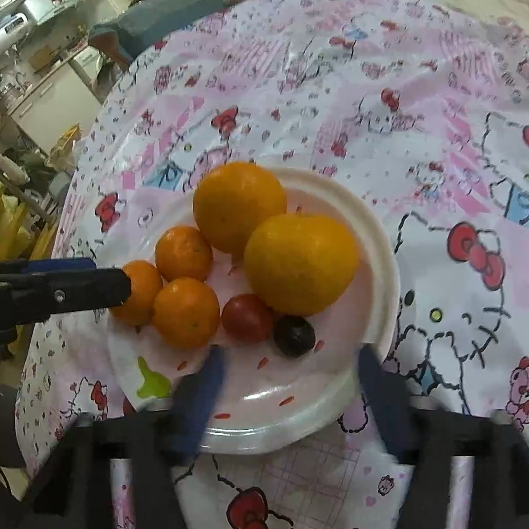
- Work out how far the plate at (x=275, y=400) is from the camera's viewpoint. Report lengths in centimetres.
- 14.5 cm
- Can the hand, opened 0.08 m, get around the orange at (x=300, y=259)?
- yes
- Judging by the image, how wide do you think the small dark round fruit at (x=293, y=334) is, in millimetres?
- 23 mm
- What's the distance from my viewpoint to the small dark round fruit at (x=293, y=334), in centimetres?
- 15.2 cm
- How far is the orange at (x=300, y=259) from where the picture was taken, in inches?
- 5.2 in
